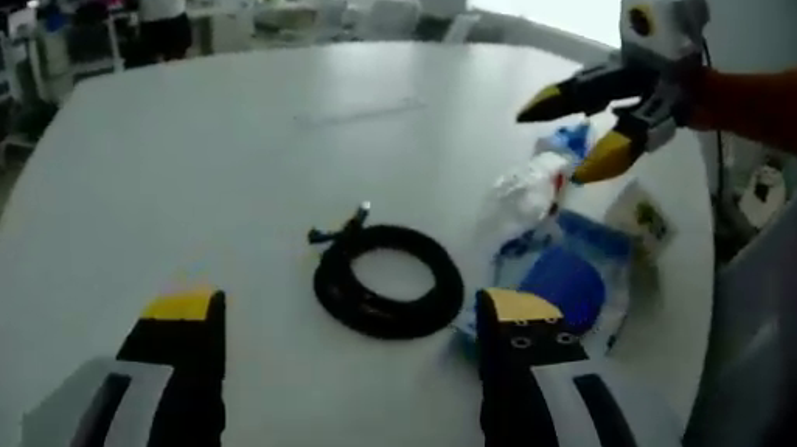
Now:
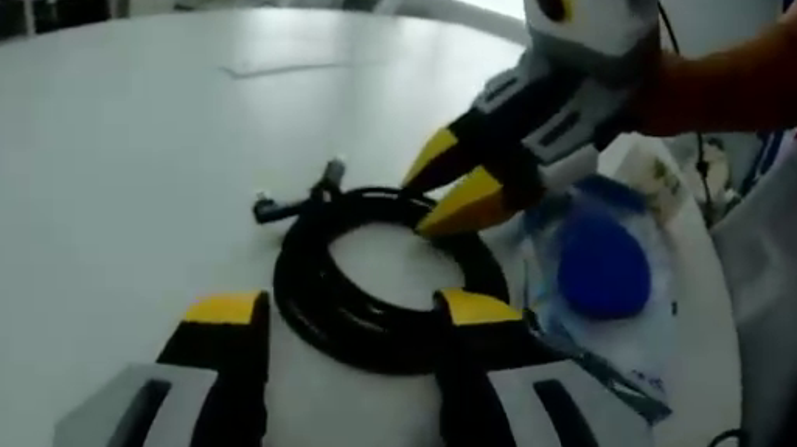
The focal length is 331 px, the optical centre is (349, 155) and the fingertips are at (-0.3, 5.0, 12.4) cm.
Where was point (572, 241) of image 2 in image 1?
[546, 272]
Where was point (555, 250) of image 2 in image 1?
[530, 277]
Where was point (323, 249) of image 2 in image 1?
[347, 265]
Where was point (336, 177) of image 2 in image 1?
[360, 217]
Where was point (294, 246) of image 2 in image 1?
[327, 261]
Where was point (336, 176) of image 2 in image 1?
[361, 216]
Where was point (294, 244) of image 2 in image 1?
[327, 260]
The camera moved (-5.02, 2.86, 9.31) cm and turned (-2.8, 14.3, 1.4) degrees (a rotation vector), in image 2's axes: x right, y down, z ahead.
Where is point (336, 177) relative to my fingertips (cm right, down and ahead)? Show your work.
Same point in image 1: (360, 217)
Lens distortion: small
With the camera's turn undone = (360, 217) rotated by (2.8, -14.3, -1.4) degrees = (278, 202)
Disparity in x = 278 - 336 = -58 px
Pixels from centre = 278 - 349 = -71 px
Depth = (focal length * move right - pixels from centre * move ahead) / disparity = (331 * (-5.02) - (-71) * 9.31) / (-58) = (-1661.62 - (-661.01)) / (-58) = -1000.61 / (-58) = 17.3 cm
Right of the camera = (x - centre x) * depth / focal length = (336 - 349) * 17.3 / 331 = -0.7 cm
Down from the camera = (y - centre y) * depth / focal length = (177 - 155) * 17.3 / 331 = 1.1 cm
From the fingertips = (right, down, depth) - fingertips = (-0.7, 1.1, 17.3) - (-0.3, 5.0, 12.4) = (-0.4, -3.9, 4.9) cm
Between the fingers? no
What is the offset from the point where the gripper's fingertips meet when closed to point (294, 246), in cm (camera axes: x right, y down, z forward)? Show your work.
Same point in image 1: (327, 261)
Lens distortion: small
With the camera's turn undone = (327, 261) rotated by (2.8, -14.3, -1.4) degrees = (244, 250)
Disparity in x = 244 - 294 = -50 px
Pixels from centre = 244 - 349 = -105 px
Depth = (focal length * move right - pixels from centre * move ahead) / disparity = (331 * (-5.02) - (-105) * 9.31) / (-50) = (-1661.62 - (-977.55)) / (-50) = -684.07 / (-50) = 13.7 cm
Right of the camera ~ -2.3 cm
Down from the camera ~ 3.9 cm
From the fingertips = (right, down, depth) - fingertips = (-2.3, 3.9, 13.7) - (-0.3, 5.0, 12.4) = (-2.0, -1.1, 1.3) cm
Between the fingers? maybe
